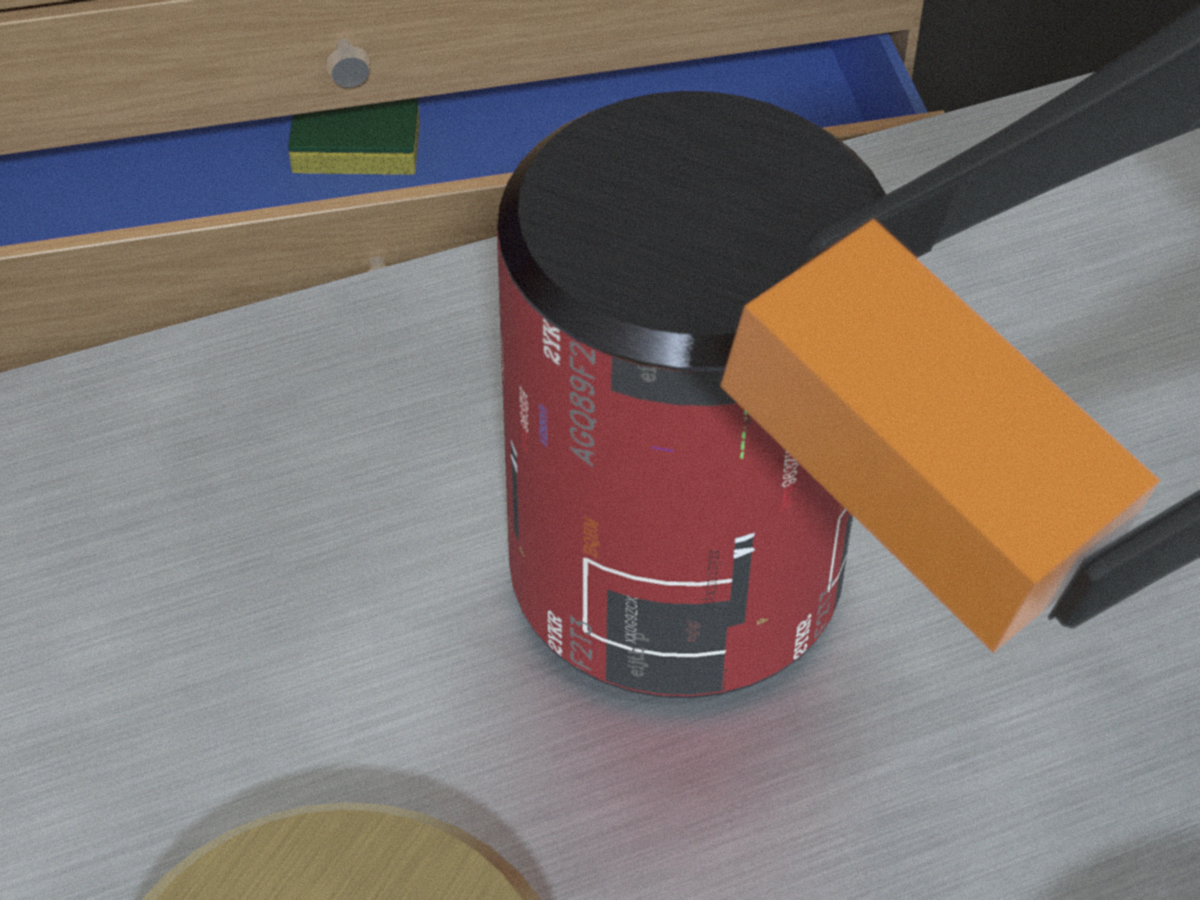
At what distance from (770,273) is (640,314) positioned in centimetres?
2.6

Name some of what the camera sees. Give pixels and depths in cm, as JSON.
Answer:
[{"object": "can", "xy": [635, 405], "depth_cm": 38.6}]

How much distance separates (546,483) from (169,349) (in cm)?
14.4

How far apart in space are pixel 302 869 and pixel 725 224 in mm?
140

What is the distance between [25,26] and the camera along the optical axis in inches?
52.05

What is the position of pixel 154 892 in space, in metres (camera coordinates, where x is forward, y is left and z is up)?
(0.390, 0.081, -0.080)

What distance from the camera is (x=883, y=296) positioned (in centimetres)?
29.5

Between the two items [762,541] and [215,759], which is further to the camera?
[215,759]

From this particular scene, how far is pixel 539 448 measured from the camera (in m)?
0.415

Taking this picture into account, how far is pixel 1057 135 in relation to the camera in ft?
1.049

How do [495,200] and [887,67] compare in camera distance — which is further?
[887,67]

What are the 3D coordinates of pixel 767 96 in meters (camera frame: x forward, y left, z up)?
(1.608, -0.125, 0.264)

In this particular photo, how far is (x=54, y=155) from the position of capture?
5.110 ft

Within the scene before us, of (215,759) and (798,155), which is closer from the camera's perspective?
(798,155)

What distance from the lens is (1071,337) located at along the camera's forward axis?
20.83 inches

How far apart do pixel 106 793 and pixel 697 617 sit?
0.127 m

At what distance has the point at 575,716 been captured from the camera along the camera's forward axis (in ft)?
1.494

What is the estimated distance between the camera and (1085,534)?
278 mm
